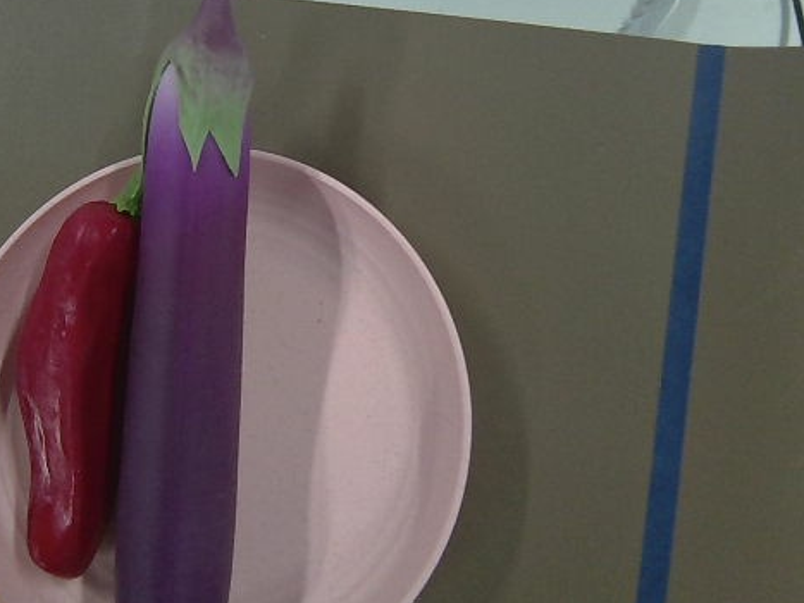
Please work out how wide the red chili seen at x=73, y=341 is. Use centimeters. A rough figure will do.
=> About 4 cm.
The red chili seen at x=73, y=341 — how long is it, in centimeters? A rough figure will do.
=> About 14 cm.
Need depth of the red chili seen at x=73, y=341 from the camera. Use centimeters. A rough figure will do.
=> About 29 cm.
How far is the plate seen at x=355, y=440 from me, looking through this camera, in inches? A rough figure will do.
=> About 12 in.
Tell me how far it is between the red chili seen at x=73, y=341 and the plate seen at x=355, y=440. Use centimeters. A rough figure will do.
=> About 11 cm.
